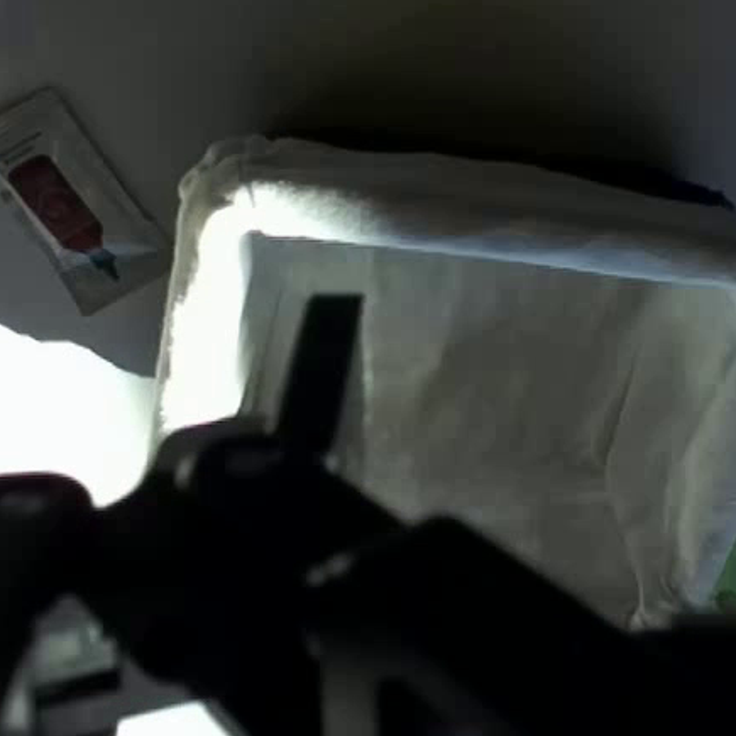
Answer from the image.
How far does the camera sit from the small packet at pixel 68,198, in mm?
approximately 420 mm
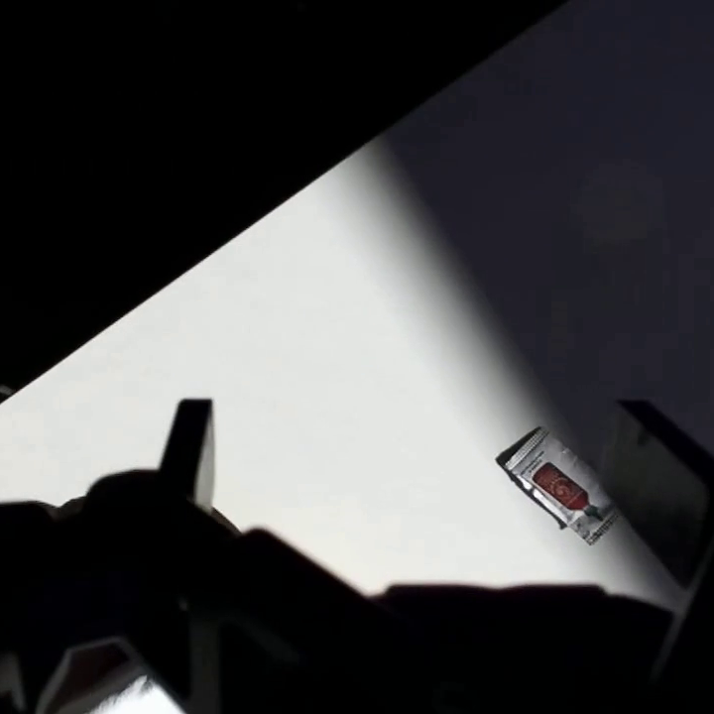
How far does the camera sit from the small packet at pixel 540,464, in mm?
approximately 453 mm
